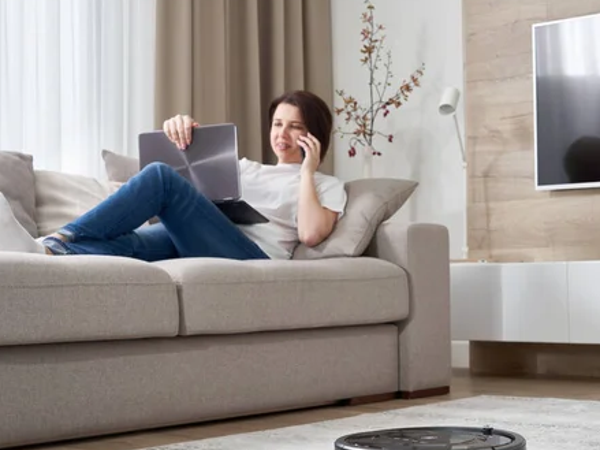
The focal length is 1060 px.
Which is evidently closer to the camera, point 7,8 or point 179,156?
point 179,156

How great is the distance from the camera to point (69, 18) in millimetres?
4437

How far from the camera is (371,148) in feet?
16.7

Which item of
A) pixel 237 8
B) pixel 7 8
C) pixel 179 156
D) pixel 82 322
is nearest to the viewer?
pixel 82 322

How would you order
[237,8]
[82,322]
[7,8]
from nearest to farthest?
[82,322], [7,8], [237,8]

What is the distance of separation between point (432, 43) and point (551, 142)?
0.96 meters

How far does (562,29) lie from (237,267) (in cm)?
218

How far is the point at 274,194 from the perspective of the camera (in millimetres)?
3532

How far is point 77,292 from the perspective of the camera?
2433mm

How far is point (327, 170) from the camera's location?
5.45 meters

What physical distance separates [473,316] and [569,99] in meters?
0.97

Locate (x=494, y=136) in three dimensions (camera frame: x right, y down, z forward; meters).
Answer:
(0.84, -0.38, 4.59)

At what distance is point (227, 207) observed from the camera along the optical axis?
11.0ft

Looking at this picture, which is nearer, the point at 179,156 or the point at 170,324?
the point at 170,324

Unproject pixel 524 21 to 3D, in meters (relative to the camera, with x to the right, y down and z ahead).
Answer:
(0.95, -0.86, 4.53)

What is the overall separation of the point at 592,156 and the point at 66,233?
233 cm

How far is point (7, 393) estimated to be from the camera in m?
2.31

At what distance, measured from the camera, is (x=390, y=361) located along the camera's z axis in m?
3.40

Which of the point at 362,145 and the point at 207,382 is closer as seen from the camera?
the point at 207,382

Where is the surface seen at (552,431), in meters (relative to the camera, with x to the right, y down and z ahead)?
(0.59, 0.48, 2.48)

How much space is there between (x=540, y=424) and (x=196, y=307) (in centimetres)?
91

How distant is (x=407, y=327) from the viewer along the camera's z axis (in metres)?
3.43

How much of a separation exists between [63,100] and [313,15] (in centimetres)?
155
